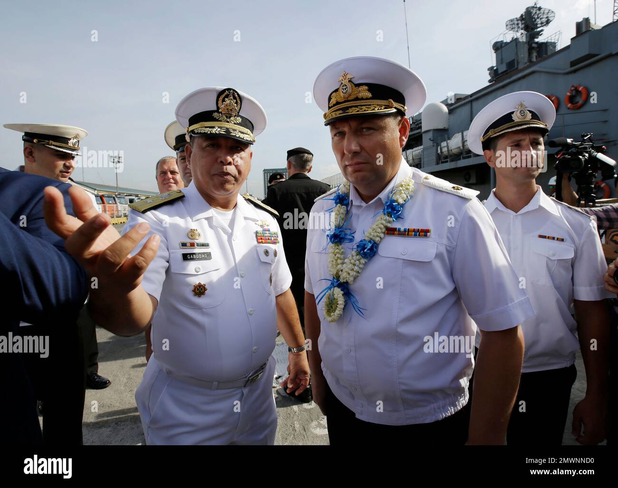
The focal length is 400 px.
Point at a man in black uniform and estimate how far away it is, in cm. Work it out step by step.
Position in the image: (295, 215)
Edge pixels: (296, 148), (300, 321)
Span in the image = √((300 − 296)² + (321 − 148)²) = 173 px
True span ≈ 115.0 cm
Depth = focal length × true span / span in the image = 400 × 115.0 / 173 = 265.9 cm
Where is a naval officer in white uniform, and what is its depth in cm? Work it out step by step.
Position in the image: (403, 279)
Edge pixels: (360, 60), (438, 443)
Span in the image = √((438 − 360)² + (443 − 60)²) = 391 px
True span ≈ 98.9 cm
Depth = focal length × true span / span in the image = 400 × 98.9 / 391 = 101.2 cm
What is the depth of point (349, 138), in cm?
105.1
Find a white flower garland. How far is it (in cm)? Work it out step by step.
Position in the image: (355, 257)
Edge pixels: (324, 317), (406, 177)
Span in the image = √((406 − 324)² + (317 − 177)²) = 162 px
True span ≈ 43.2 cm
Depth = focal length × true span / span in the image = 400 × 43.2 / 162 = 106.7 cm
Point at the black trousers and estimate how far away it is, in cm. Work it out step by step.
Position in the image: (391, 433)
Edge pixels: (327, 423), (467, 434)
Span in the image = √((467 − 327)² + (434 − 423)²) = 140 px
True span ≈ 36.2 cm
Depth = focal length × true span / span in the image = 400 × 36.2 / 140 = 103.4 cm
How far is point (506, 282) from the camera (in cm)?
92.1
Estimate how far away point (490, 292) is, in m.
0.921
